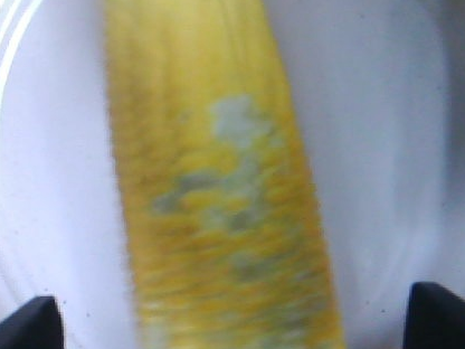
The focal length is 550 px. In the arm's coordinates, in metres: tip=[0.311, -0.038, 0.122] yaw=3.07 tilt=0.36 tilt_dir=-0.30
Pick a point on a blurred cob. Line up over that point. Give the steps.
Blurred cob: pixel (225, 166)
Where the gripper would land: (231, 327)
Offset right in the image ≈ -0.001 m
Offset up in the image ≈ 0.037 m
Image right, in the arm's axes = (cos(yaw), sin(yaw)) = (cos(3.07), sin(3.07)) = (-0.997, 0.072)
Image up, in the arm's axes = (-sin(yaw), cos(yaw)) = (-0.072, -0.997)
Move = offset right × image right + offset up × image up = -0.001 × (-0.997, 0.072) + 0.037 × (-0.072, -0.997) = (-0.002, -0.037) m
Target = tip + move = (0.311, -0.038) + (-0.002, -0.037) = (0.309, -0.075) m
Length of the move = √((-0.002)² + (-0.037)²) = 0.037 m
Already lined up (within 0.02 m)? 0.037 ≥ 0.02, so no
